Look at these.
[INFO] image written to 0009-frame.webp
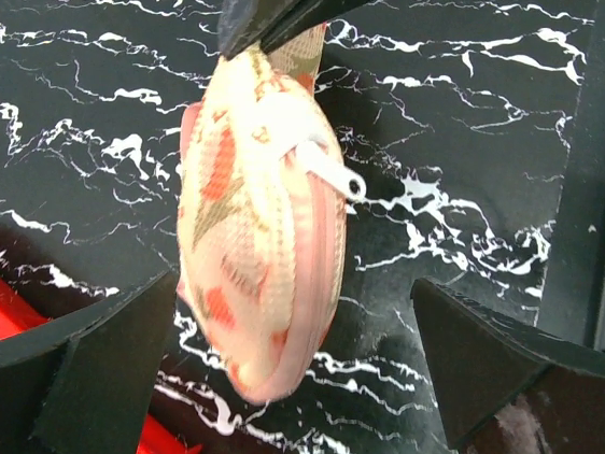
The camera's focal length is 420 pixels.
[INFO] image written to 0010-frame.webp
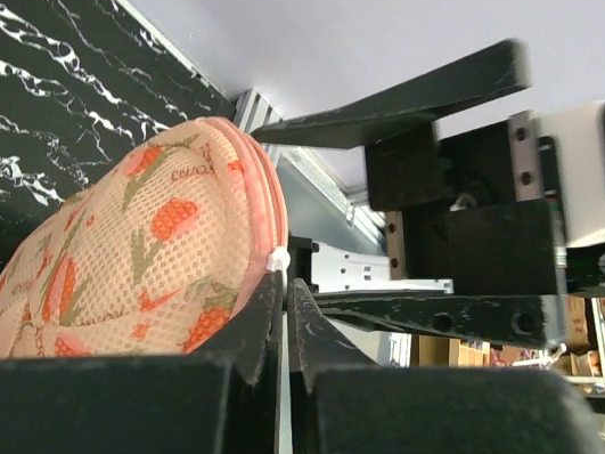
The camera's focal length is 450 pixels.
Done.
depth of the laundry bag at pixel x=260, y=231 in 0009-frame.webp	4.7 in
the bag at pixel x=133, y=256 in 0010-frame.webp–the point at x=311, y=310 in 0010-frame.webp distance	3.5 in
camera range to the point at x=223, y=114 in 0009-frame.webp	5.4 in
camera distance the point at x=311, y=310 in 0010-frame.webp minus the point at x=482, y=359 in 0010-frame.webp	-92.2 in
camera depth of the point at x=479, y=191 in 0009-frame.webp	11.9 in
